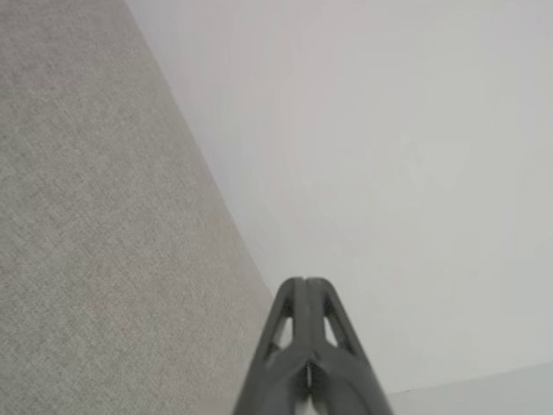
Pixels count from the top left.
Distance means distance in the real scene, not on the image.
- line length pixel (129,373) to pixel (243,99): 40.5 cm
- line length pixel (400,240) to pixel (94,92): 47.8 cm
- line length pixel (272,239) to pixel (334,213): 11.0 cm
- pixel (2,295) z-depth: 18.3 cm
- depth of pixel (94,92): 28.9 cm
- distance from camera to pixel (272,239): 67.6 cm
